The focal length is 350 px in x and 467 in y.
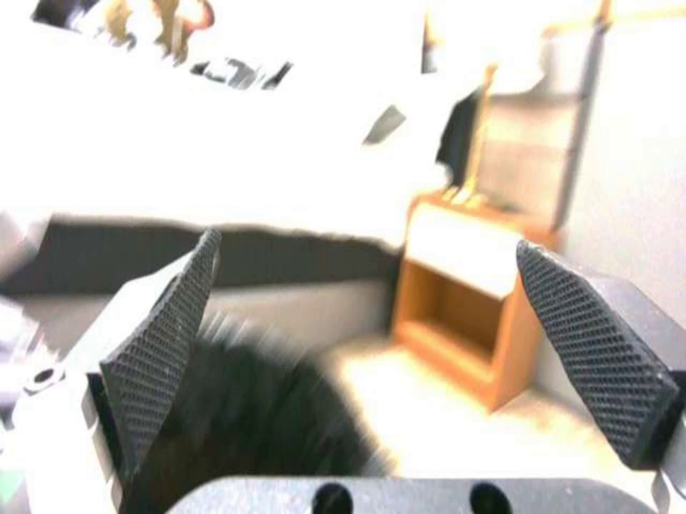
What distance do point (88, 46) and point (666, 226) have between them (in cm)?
133.5

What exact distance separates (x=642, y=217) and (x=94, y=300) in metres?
1.357

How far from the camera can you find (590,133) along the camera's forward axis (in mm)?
1030

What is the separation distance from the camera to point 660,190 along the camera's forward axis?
0.928 m

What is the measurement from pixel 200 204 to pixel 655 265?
1.169 metres

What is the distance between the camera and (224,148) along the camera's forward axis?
2.275ft

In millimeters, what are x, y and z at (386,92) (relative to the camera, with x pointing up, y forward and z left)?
(330, 924, -116)

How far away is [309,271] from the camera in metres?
0.922

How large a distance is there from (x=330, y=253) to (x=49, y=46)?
63.8 cm

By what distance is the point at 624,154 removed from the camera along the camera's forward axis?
3.205 ft

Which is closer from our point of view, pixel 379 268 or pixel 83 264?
pixel 83 264

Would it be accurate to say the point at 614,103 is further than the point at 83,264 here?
Yes

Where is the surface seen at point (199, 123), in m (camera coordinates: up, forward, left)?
(0.189, 0.651, 0.267)

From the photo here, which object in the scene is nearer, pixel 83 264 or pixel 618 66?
pixel 83 264

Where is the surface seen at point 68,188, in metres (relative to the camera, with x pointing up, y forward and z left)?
(0.088, 0.583, 0.461)

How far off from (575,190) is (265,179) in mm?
933

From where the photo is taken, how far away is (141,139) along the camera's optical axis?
1.994 ft

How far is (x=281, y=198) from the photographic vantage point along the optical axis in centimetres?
80.8

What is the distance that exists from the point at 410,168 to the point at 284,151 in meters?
0.420

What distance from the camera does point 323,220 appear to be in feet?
2.934

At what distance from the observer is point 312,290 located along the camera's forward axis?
943 millimetres
